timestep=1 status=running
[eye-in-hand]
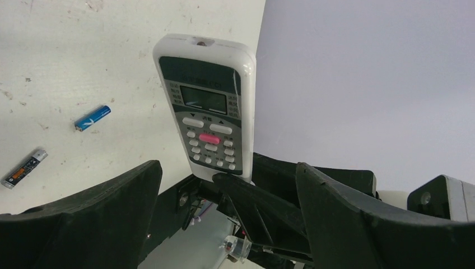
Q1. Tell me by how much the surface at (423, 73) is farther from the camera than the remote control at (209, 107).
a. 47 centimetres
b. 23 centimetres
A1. a

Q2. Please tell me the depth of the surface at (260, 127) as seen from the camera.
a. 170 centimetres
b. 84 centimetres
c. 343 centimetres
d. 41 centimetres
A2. b

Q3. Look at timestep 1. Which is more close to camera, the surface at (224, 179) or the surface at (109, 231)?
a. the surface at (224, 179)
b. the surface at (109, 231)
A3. b

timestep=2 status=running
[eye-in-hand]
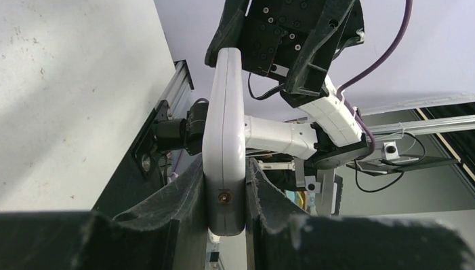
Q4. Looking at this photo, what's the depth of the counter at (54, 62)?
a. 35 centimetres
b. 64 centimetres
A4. a

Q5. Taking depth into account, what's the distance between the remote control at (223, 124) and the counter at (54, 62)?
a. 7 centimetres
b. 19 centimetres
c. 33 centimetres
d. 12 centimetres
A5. c

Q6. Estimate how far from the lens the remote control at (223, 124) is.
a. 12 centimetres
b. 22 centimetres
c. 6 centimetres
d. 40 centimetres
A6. a

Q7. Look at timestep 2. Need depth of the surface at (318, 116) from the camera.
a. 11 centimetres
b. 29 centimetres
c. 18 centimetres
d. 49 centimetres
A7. d

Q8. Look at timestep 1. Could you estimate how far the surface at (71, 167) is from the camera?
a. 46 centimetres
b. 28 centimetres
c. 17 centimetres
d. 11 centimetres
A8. b

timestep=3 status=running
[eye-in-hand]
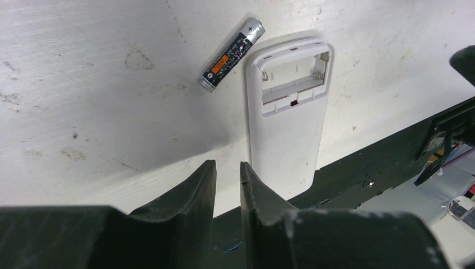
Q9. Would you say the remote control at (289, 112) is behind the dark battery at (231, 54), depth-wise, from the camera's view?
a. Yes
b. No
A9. a

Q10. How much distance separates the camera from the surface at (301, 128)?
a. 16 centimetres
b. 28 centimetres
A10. a

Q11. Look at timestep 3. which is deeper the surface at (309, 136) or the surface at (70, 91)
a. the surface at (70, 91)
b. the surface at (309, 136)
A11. b

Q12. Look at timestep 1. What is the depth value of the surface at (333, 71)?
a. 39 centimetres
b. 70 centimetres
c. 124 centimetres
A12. b

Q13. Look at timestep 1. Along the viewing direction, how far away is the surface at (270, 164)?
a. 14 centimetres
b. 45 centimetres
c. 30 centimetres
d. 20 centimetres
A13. d

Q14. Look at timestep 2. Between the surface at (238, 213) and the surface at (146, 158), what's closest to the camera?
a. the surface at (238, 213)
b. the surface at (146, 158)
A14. a

